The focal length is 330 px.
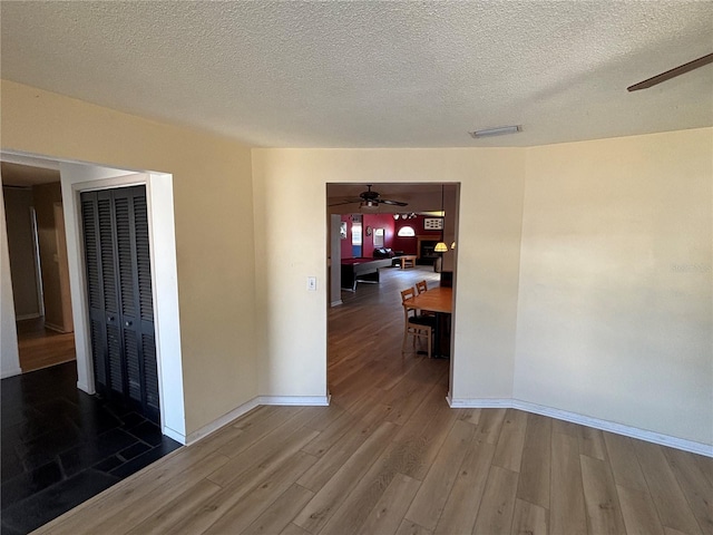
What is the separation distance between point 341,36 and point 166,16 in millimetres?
588

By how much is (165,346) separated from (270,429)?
42.6 inches

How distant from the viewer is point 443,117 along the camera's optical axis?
2.08 m

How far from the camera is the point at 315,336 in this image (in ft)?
10.2

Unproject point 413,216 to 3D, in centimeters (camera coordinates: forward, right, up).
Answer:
(1711, 295, 261)

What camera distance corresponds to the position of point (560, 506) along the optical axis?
1987 millimetres

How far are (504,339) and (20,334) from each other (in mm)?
6898

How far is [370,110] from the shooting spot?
1.97m

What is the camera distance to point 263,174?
2953 mm

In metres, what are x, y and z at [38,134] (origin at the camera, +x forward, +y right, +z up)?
(1.70, -1.63, 0.68)

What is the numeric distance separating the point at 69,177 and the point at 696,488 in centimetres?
539

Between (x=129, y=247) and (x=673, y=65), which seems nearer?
(x=673, y=65)

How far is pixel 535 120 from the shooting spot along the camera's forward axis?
2145mm

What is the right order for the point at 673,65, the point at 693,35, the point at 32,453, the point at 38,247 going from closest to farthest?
the point at 693,35, the point at 673,65, the point at 32,453, the point at 38,247

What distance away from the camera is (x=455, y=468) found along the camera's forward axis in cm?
232

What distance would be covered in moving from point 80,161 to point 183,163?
61cm

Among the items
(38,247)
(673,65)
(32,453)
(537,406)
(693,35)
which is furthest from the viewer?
(38,247)

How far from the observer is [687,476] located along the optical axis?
2.23m

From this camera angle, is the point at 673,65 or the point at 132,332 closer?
the point at 673,65

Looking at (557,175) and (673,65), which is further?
(557,175)

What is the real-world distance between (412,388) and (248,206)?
2.46 m

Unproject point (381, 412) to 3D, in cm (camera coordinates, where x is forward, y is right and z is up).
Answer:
(304, 23, -133)

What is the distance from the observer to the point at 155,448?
2502mm
